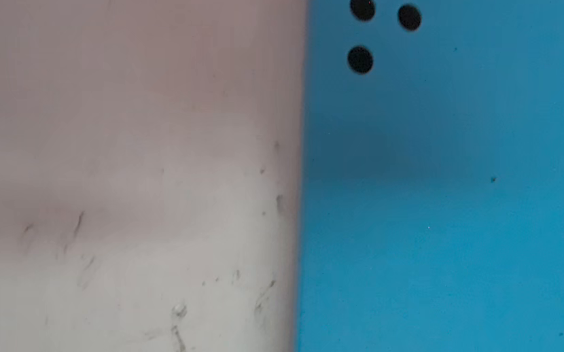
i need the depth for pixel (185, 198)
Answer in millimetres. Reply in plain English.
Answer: The image puts pixel (185, 198) at a depth of 156 millimetres.
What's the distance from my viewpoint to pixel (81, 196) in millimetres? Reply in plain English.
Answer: The estimated depth of pixel (81, 196) from the camera is 154 millimetres.
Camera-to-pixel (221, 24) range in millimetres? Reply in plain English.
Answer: In camera coordinates, pixel (221, 24) has a depth of 158 millimetres.
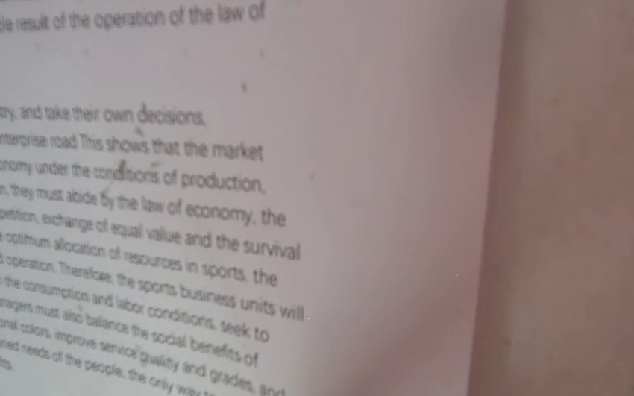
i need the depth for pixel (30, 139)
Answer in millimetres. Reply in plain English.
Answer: The image puts pixel (30, 139) at a depth of 120 millimetres.
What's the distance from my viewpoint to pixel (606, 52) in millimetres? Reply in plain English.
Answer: The estimated depth of pixel (606, 52) from the camera is 73 millimetres.
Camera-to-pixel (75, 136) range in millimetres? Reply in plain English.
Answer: In camera coordinates, pixel (75, 136) has a depth of 114 millimetres.
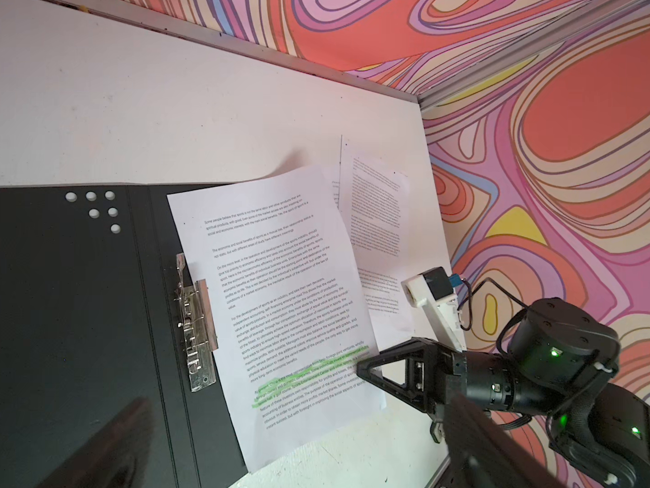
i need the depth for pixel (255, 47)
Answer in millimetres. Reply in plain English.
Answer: The image puts pixel (255, 47) at a depth of 440 millimetres.
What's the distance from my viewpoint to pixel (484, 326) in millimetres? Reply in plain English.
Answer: The estimated depth of pixel (484, 326) from the camera is 796 millimetres.
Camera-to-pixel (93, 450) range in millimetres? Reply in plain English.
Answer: In camera coordinates, pixel (93, 450) has a depth of 66 millimetres.
